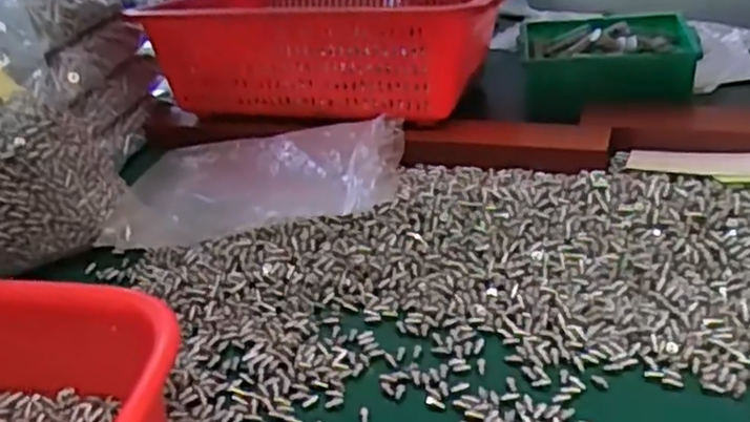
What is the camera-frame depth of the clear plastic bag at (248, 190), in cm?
56.2
